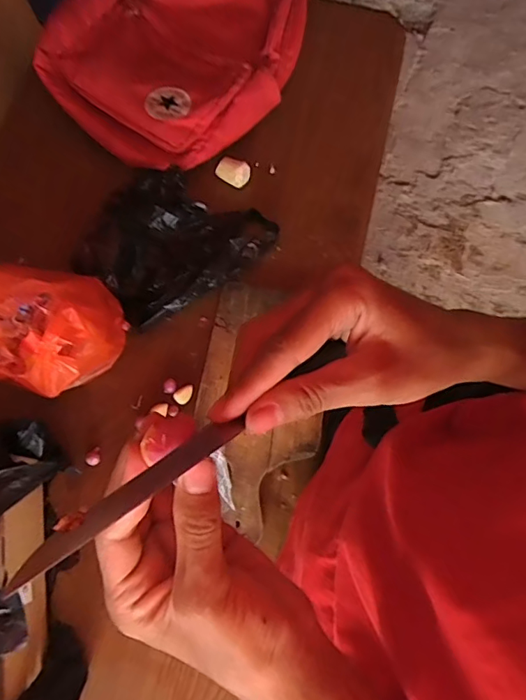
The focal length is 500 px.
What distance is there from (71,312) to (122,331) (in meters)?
0.158

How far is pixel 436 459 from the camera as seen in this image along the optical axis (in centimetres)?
34.5

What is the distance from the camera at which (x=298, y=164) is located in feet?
2.607

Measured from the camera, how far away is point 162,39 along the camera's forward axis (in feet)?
2.705

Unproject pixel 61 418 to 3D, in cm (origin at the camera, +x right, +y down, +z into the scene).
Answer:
(-27.4, 9.3, 69.5)

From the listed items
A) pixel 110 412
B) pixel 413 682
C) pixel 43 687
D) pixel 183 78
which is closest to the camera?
pixel 413 682

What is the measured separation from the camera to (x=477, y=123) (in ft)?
5.591

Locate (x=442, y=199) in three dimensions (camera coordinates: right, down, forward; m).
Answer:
(0.584, -0.489, 1.615)

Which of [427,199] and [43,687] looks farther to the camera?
[427,199]

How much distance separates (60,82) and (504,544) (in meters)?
0.840

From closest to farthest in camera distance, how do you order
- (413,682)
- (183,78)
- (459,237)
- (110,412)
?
1. (413,682)
2. (110,412)
3. (183,78)
4. (459,237)

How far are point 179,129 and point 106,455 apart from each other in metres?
0.476

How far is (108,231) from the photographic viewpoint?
712 millimetres

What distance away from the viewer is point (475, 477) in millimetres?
299

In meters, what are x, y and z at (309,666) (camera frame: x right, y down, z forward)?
(0.021, 0.145, 0.229)

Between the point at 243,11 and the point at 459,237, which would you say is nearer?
the point at 243,11

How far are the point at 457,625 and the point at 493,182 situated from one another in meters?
1.698

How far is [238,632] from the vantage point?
0.687 ft

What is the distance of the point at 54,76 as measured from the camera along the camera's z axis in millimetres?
766

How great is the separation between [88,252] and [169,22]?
1.438 ft

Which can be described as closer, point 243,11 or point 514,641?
point 514,641

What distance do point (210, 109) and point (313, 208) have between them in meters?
0.210

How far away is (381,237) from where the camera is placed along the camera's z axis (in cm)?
157.6
